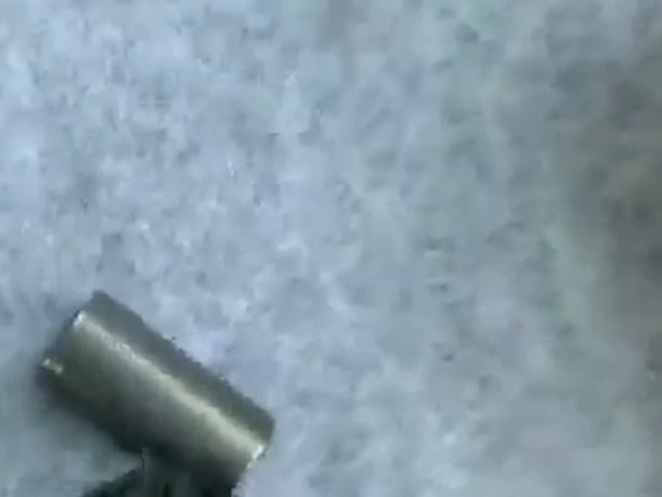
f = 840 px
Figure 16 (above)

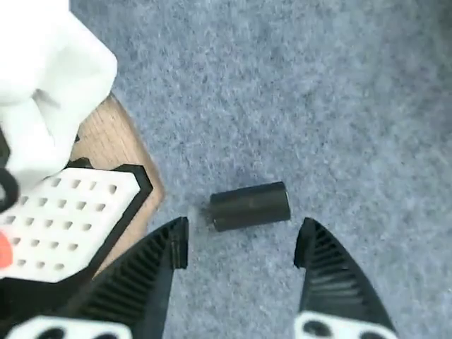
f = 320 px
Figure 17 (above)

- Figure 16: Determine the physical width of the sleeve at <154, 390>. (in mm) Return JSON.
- {"value_mm": 17}
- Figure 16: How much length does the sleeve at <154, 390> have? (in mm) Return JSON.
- {"value_mm": 34}
